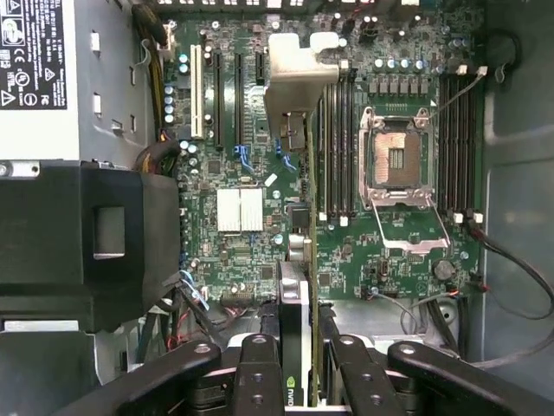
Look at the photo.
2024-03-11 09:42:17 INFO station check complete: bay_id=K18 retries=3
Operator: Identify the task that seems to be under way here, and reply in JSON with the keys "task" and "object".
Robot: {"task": "installing or removing an expansion card in a computer", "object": "graphics card"}
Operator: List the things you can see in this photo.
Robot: A green motherboard, a processor socket, memory slots, a pale finned heatsink, a graphics card seen edge-on, cables, a metal case and a black gripper.
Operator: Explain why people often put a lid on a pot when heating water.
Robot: A lid traps heat and steam, so the water boils sooner and uses less energy.
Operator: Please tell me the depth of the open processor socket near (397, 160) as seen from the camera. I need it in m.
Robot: About 0.346m
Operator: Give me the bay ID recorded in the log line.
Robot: The bay ID is K18.
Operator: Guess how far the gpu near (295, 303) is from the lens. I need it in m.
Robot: About 0.131m
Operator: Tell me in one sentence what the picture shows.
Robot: A black gripper holds a graphics card edge-on over the motherboard inside an open computer case.
